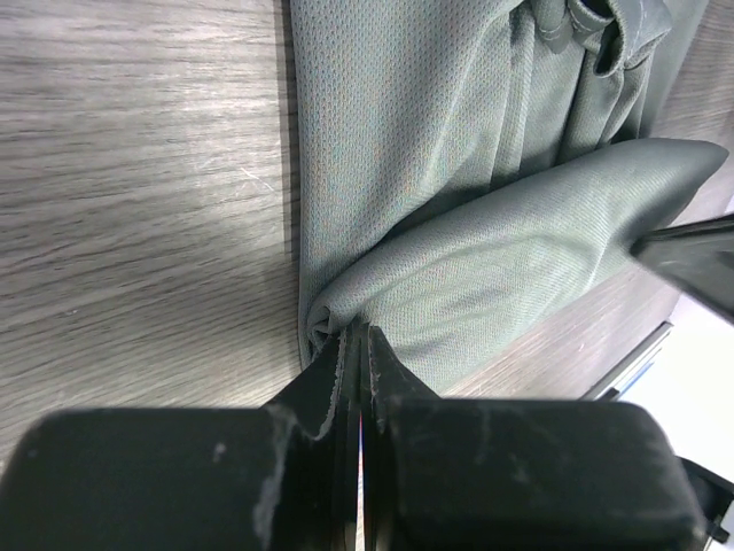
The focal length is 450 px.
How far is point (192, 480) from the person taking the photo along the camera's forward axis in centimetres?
3.1

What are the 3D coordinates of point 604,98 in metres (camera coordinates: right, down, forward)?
(0.104, -0.079, 0.195)

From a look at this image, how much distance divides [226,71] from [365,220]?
0.183 ft

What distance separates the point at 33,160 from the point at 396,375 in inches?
3.13

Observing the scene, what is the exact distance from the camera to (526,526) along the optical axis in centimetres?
2.9

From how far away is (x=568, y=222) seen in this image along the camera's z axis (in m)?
0.187

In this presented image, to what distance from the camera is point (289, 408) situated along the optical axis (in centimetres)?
8.0

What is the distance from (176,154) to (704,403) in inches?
33.93

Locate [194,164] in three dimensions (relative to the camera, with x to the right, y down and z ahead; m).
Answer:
(-0.038, -0.025, 0.098)

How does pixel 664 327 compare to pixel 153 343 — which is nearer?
pixel 153 343

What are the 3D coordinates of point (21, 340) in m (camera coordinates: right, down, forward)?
(-0.070, 0.013, 0.090)

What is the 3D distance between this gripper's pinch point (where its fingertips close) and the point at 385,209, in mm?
42

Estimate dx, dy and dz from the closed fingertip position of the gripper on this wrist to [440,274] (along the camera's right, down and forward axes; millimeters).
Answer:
(29, -19, 9)

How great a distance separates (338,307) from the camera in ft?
0.433

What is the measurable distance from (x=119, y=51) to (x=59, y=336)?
0.193 ft

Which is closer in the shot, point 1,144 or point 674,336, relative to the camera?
point 1,144

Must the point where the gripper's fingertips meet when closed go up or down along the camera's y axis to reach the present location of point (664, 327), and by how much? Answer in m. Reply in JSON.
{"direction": "down", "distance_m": 0.057}

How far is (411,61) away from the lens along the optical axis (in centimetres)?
11.7

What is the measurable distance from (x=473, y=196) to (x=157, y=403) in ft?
0.404

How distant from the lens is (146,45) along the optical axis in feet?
0.270

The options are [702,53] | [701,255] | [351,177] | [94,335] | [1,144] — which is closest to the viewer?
[1,144]

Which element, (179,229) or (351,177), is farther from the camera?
(351,177)

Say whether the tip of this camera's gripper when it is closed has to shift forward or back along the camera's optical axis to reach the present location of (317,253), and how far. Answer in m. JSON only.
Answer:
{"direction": "back", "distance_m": 0.021}

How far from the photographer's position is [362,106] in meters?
0.116

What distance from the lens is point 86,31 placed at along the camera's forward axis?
76 mm

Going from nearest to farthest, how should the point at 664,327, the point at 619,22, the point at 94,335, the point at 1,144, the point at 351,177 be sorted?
the point at 1,144
the point at 94,335
the point at 351,177
the point at 619,22
the point at 664,327

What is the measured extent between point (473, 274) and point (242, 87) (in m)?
0.107
